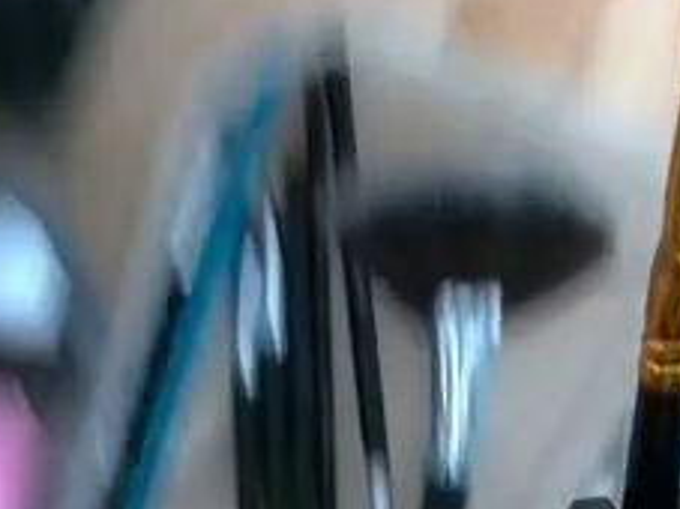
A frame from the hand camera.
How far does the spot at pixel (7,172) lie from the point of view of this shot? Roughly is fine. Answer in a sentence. The range from the camera to the spot at pixel (7,172) is 17 centimeters.
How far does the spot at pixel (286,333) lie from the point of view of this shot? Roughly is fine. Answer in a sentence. The range from the camera to the spot at pixel (286,333) is 23 centimeters.
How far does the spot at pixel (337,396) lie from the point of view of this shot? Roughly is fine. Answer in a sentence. The range from the camera to the spot at pixel (337,396) is 24 centimeters.
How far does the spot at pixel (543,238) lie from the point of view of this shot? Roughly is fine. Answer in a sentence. The range from the camera to the spot at pixel (543,238) is 22 centimeters.
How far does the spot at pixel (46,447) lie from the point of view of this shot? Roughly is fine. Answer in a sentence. The range from the camera to the spot at pixel (46,447) is 17 centimeters.
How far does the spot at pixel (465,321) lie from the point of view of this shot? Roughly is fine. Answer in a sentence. The range from the camera to the spot at pixel (465,321) is 23 centimeters.
